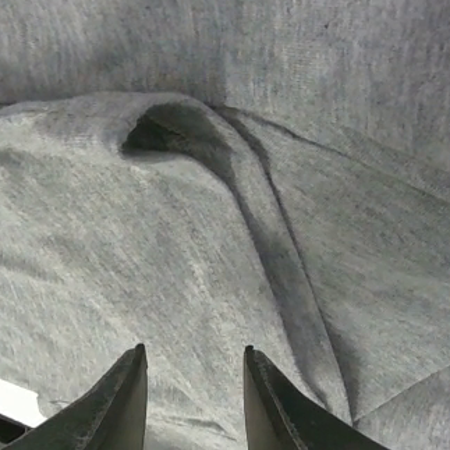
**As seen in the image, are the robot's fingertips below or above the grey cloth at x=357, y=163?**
below

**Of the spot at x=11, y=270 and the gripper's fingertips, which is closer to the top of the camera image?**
the spot at x=11, y=270

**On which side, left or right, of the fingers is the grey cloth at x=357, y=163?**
right

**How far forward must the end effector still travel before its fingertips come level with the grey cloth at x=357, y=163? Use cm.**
2.9 centimeters

